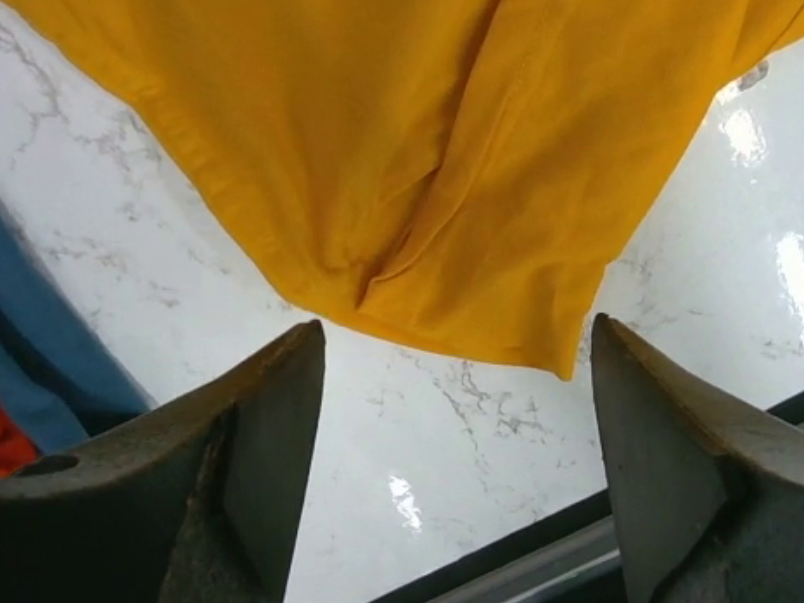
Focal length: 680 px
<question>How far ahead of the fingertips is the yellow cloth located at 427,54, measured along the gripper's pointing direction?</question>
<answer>8.9 centimetres</answer>
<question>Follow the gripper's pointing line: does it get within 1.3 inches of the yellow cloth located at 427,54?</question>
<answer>Yes</answer>
